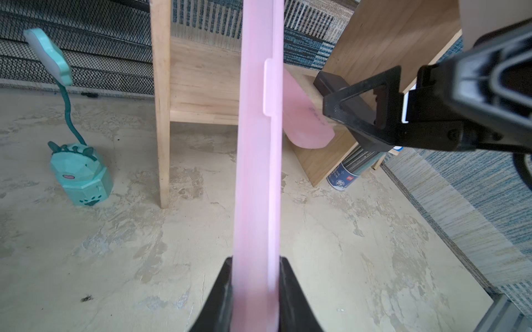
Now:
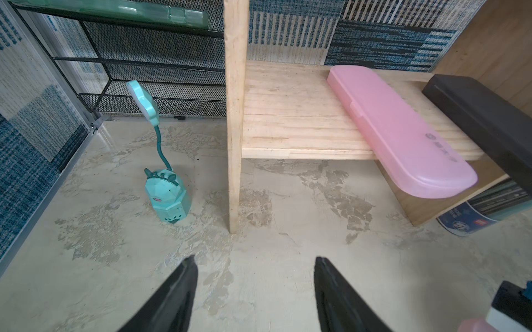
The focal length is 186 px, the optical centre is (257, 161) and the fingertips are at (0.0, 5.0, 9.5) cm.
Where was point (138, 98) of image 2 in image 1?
[45, 50]
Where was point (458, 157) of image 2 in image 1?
[326, 122]
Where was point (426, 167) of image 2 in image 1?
[306, 127]
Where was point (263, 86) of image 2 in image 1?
[189, 62]
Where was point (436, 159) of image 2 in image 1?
[313, 123]
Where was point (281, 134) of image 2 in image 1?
[206, 102]
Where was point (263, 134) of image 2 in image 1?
[190, 101]
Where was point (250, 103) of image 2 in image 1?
[177, 75]
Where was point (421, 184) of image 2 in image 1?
[302, 138]
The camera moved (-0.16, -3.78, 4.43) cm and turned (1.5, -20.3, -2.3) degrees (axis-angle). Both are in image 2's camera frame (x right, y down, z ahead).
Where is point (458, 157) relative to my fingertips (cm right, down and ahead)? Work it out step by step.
In image 1: (326, 122)
Lens distortion: small
Corrected for the turn = (326, 122) rotated by (-1.5, 20.3, 2.3) degrees = (418, 123)
Shift in x = 418 − 458 = -40 px
Pixels from centre = 418 − 257 = 161 px
Depth = (focal length × move right − pixels from centre × move ahead) ÷ shift = (186 × (-0.16) − 161 × 4.43) ÷ (-40) = (-29.76 − 713.23) ÷ (-40) = -742.99 ÷ (-40) = 18.6 cm
Right of the camera = (x − centre x) × depth ÷ focal length = (458 − 257) × 18.6 ÷ 186 = 20.1 cm
Down from the camera = (y − centre y) × depth ÷ focal length = (157 − 161) × 18.6 ÷ 186 = -0.4 cm
Offset = (right, down, depth) − fingertips = (20.1, -0.4, 18.6) − (0.0, 5.0, 9.5) = (20.1, -5.4, 9.1) cm
Between the fingers? no
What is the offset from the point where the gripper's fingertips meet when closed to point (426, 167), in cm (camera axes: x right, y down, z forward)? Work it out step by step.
In image 1: (306, 127)
Lens distortion: small
Corrected for the turn = (306, 127) rotated by (-1.5, 20.3, 2.3) degrees = (389, 130)
Shift in x = 389 − 426 = -37 px
Pixels from centre = 389 − 257 = 132 px
Depth = (focal length × move right − pixels from centre × move ahead) ÷ shift = (186 × (-0.16) − 132 × 4.43) ÷ (-37) = (-29.76 − 584.76) ÷ (-37) = -614.52 ÷ (-37) = 16.6 cm
Right of the camera = (x − centre x) × depth ÷ focal length = (426 − 257) × 16.6 ÷ 186 = 15.1 cm
Down from the camera = (y − centre y) × depth ÷ focal length = (167 − 161) × 16.6 ÷ 186 = 0.5 cm
Offset = (right, down, depth) − fingertips = (15.1, 0.5, 16.6) − (0.0, 5.0, 9.5) = (15.1, -4.5, 7.1) cm
Between the fingers? no
